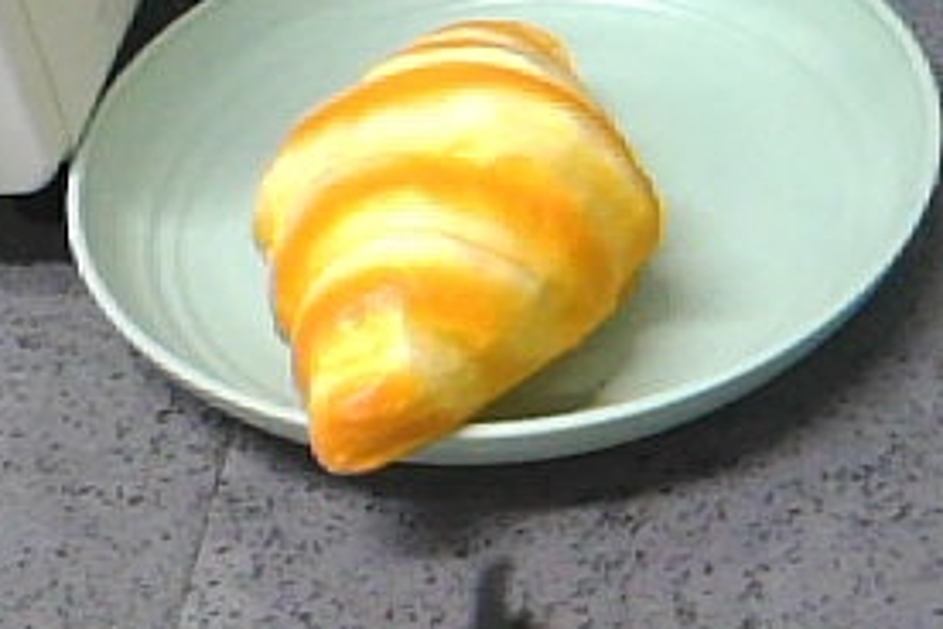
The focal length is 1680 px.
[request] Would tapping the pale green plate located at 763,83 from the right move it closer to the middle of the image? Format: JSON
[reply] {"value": "yes"}
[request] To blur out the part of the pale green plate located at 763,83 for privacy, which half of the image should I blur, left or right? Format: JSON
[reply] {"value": "right"}
